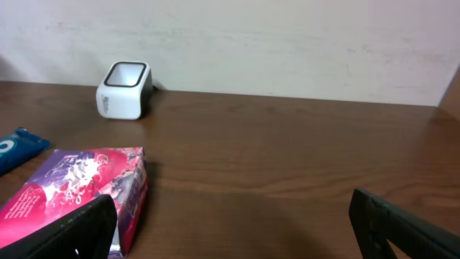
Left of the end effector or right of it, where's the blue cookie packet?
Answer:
left
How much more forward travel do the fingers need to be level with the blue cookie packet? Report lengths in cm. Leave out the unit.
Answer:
23.3
